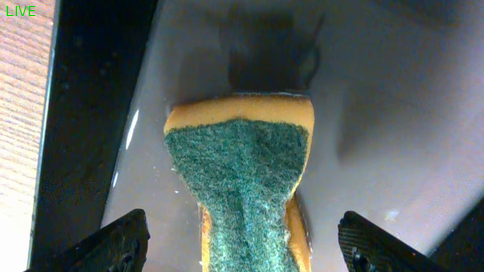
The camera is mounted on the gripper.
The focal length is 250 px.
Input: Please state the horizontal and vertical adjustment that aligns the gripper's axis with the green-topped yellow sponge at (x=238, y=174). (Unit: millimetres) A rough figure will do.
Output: 1 mm to the left, then 20 mm up
